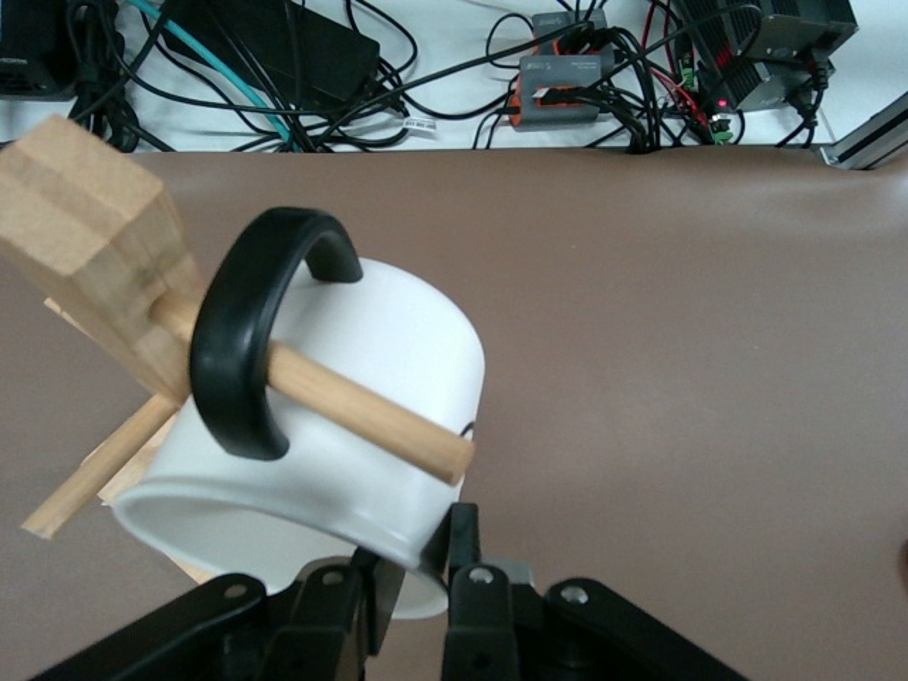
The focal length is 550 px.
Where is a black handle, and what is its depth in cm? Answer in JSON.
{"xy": [229, 351], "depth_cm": 10.3}
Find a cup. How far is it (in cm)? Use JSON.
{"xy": [257, 488], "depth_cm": 12.3}
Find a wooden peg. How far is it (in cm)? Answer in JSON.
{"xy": [90, 223], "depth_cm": 9.7}
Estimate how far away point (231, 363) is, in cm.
10.3
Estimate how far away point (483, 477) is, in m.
0.45
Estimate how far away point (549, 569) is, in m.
0.44
